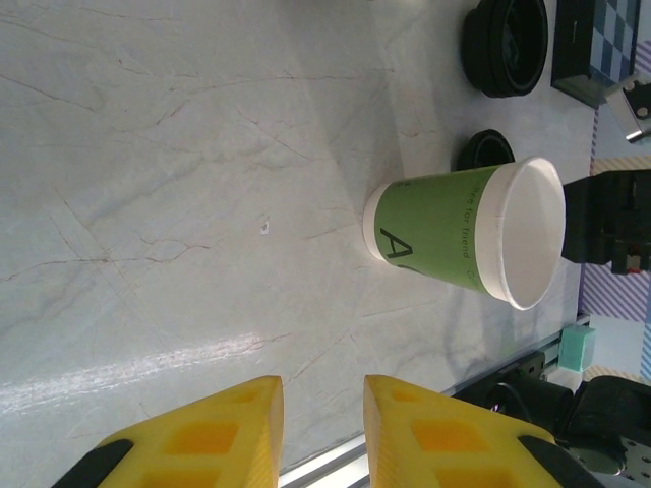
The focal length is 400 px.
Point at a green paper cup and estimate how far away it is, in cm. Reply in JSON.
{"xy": [482, 229], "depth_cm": 21.5}
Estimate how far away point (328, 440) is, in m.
0.290
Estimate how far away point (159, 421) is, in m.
0.069
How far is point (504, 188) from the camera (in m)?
0.210
